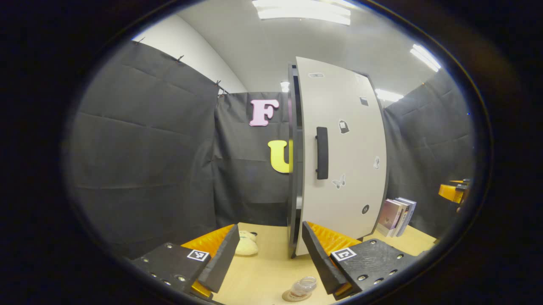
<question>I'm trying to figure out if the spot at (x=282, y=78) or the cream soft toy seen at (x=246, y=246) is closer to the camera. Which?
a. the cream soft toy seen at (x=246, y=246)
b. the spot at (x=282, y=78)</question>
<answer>a. the cream soft toy seen at (x=246, y=246)</answer>
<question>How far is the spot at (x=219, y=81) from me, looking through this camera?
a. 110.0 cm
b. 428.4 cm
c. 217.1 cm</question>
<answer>a. 110.0 cm</answer>
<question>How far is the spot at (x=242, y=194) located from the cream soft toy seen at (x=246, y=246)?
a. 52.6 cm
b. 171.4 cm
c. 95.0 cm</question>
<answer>a. 52.6 cm</answer>
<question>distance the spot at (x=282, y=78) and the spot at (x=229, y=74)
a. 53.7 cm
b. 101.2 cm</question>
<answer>b. 101.2 cm</answer>
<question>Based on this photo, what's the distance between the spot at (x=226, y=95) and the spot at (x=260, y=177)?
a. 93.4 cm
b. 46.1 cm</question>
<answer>a. 93.4 cm</answer>
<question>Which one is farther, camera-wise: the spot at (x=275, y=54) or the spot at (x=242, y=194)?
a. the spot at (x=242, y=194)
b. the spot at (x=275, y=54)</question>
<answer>b. the spot at (x=275, y=54)</answer>
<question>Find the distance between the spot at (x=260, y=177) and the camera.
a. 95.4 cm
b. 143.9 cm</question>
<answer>a. 95.4 cm</answer>
